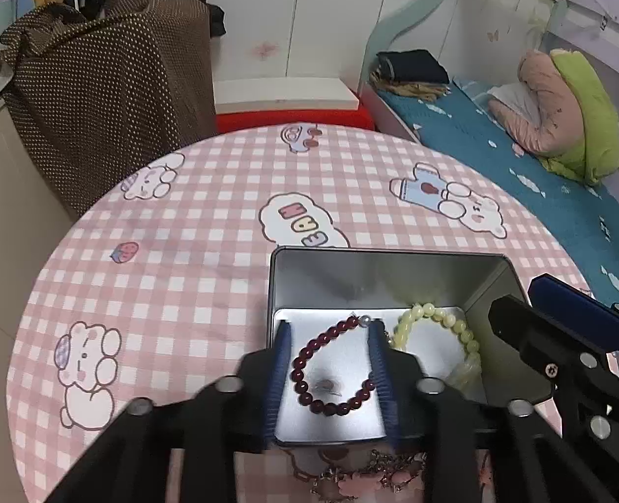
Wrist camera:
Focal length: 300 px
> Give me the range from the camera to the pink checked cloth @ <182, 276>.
0.216 meters
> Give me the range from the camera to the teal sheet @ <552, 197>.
0.860 meters
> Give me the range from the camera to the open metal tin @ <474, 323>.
0.193 meters
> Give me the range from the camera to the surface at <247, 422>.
0.067 meters
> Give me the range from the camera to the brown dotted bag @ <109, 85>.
0.502 meters
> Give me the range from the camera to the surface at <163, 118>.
0.614 meters
